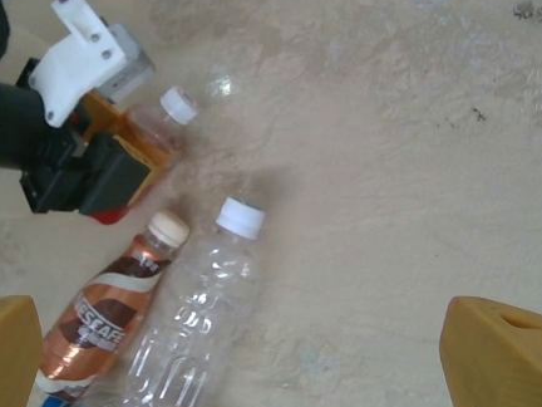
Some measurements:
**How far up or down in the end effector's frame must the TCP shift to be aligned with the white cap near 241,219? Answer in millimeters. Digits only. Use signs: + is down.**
128

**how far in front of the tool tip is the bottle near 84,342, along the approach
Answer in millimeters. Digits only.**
199

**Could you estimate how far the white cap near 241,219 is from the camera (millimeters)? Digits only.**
340

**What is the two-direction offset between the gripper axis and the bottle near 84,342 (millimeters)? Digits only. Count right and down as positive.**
(-120, 236)

